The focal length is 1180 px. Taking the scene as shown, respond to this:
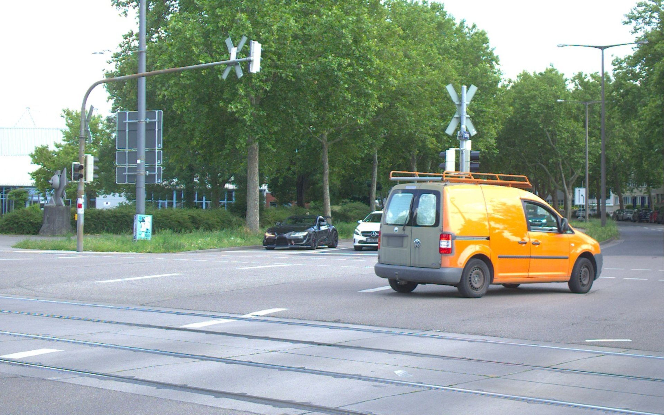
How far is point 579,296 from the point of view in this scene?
1932 centimetres

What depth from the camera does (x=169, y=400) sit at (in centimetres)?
912

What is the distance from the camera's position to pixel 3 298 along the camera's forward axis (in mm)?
18095

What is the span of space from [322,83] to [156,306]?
108 ft

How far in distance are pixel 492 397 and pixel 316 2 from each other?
41716mm

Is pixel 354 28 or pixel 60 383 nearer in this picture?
pixel 60 383

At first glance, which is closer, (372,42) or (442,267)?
(442,267)

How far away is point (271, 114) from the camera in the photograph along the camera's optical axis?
5067 centimetres

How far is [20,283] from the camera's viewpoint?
21.1 metres

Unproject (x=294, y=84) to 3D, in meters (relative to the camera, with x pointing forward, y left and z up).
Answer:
(47.10, 1.40, 4.70)

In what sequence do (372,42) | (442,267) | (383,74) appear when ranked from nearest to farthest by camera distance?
(442,267) → (372,42) → (383,74)

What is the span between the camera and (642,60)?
70691mm

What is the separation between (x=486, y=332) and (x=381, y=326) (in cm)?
134

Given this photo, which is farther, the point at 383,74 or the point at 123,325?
the point at 383,74

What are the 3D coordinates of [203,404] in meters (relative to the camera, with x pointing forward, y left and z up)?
(8.87, 0.95, -1.50)

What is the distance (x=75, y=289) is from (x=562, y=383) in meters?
11.5

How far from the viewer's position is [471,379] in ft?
33.6

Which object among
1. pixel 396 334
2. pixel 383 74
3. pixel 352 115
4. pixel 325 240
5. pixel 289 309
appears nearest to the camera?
pixel 396 334

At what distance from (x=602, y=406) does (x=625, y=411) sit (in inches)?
10.4

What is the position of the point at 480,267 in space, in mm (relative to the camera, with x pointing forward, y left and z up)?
(18272, -2329, -983)

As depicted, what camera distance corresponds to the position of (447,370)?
10925 mm

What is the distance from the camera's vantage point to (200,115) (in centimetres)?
4852

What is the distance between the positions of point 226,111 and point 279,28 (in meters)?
11.3
